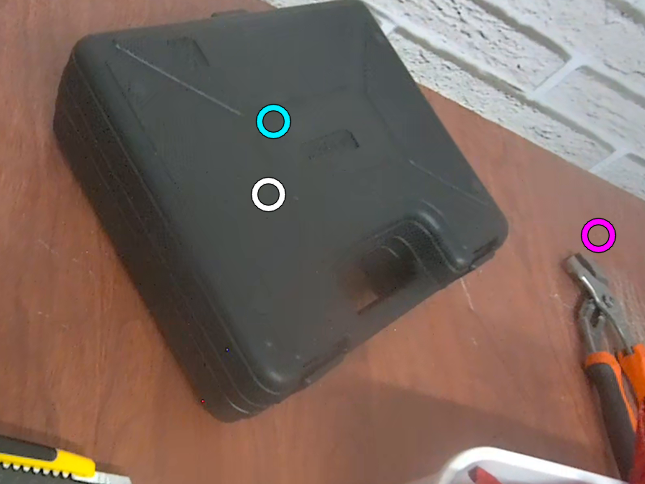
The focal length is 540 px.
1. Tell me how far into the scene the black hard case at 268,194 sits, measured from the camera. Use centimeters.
28.2 centimeters
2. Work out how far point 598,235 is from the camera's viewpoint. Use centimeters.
62.4 centimeters
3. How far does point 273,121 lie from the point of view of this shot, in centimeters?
30.8 centimeters
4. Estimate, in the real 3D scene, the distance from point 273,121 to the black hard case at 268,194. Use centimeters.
4.6 centimeters
